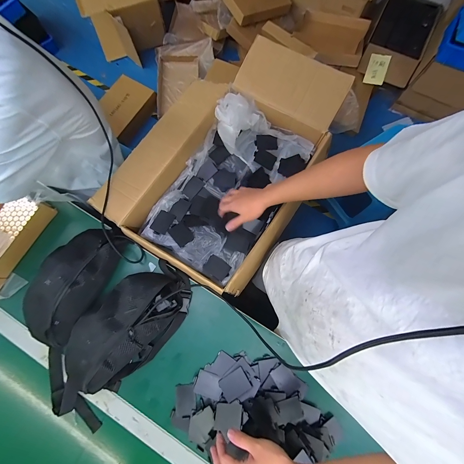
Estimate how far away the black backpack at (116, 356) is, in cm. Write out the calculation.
Edge pixels: (176, 270), (59, 413)
True span ≈ 40.9 cm
Span in pixels = √((176 − 59)² + (413 − 270)²) = 185 px
Focal length ≈ 230 px
Distance = focal length × true span / span in pixels = 230 × 40.9 / 185 = 50.8 cm
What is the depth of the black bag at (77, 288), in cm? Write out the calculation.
Edge pixels: (103, 231), (30, 333)
True span ≈ 28.4 cm
Span in pixels = √((103 − 30)² + (333 − 231)²) = 125 px
Distance = focal length × true span / span in pixels = 230 × 28.4 / 125 = 52.3 cm
